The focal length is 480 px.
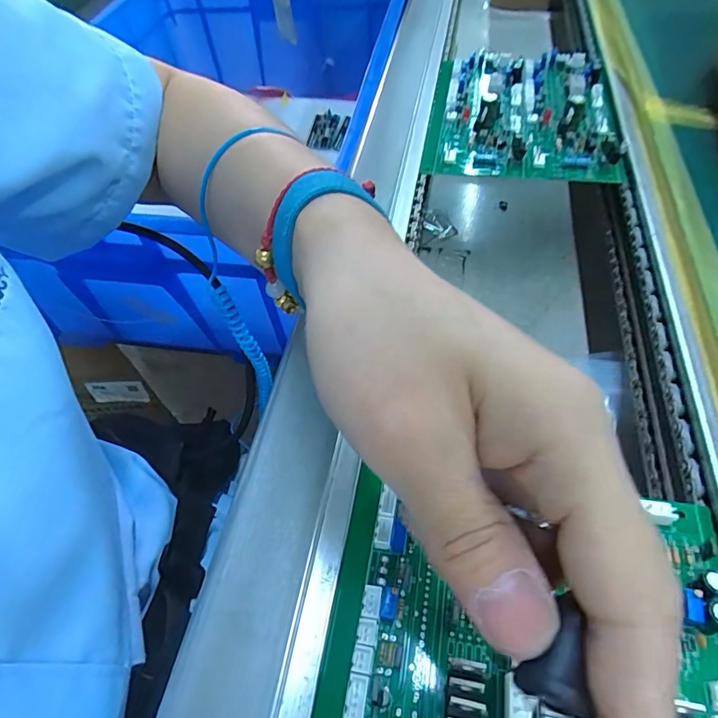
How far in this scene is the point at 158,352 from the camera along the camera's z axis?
82.1cm

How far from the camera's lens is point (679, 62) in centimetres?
73.2

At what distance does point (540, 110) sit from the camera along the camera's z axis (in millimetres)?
370

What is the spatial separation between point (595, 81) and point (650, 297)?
0.23 meters

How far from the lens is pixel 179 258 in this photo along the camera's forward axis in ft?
1.37

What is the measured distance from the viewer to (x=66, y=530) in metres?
0.17

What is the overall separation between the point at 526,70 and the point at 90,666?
477 millimetres

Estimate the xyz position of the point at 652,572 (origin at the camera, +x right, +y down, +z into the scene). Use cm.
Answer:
(5.5, 4.0, 9.0)

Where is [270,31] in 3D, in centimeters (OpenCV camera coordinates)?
(-15.3, -56.2, 82.6)

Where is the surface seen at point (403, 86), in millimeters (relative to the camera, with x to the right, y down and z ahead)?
(51, -310, 548)

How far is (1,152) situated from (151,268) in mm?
252

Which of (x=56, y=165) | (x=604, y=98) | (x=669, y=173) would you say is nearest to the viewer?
(x=56, y=165)

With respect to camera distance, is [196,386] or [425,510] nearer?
[425,510]

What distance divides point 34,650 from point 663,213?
1.158ft

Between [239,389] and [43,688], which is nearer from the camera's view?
[43,688]

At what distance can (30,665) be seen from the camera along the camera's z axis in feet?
0.49

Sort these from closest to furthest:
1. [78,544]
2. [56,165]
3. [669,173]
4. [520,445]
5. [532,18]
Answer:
[520,445], [78,544], [56,165], [669,173], [532,18]

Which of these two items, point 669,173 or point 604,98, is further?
point 604,98

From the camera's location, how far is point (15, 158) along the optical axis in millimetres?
184

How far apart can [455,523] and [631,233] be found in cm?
26.2

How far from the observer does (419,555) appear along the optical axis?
0.18 m

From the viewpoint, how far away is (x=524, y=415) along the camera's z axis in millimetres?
98

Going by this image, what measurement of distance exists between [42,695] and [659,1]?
92.7cm
